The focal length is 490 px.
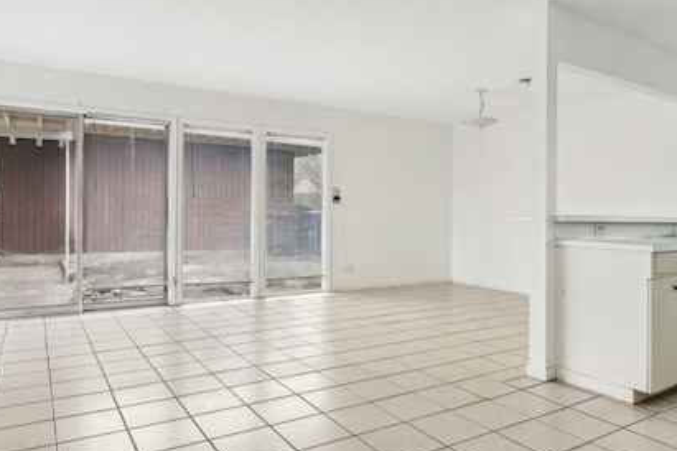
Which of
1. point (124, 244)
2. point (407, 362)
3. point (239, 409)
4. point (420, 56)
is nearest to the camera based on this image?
point (239, 409)

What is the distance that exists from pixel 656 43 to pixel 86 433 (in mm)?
4985

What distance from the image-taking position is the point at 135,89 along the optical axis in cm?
546

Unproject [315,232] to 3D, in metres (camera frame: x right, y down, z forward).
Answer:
(-0.32, 0.09, 6.84)

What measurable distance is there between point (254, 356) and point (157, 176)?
9.36 feet

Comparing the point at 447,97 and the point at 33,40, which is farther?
the point at 447,97

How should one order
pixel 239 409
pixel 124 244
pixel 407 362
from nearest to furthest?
1. pixel 239 409
2. pixel 407 362
3. pixel 124 244

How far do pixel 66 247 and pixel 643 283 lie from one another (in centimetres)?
533

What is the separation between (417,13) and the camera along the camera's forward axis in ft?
11.6

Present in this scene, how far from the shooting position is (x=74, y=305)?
5298 mm

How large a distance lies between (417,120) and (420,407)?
17.9 feet

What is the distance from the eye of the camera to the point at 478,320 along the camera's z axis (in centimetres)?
523

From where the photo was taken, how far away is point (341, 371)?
3535 millimetres

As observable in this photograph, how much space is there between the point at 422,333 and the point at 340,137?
10.6 feet

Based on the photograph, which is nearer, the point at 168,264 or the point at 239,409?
the point at 239,409

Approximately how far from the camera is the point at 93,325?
4818 millimetres

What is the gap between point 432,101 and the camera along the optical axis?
20.7 ft

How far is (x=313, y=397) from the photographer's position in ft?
9.96

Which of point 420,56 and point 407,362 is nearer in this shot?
point 407,362

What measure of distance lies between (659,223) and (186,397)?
4.06m

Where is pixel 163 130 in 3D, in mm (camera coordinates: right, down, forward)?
(-2060, -1122, 5719)

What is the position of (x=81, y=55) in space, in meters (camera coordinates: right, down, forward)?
(-2.43, -1.62, 4.55)

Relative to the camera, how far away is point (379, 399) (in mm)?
3021
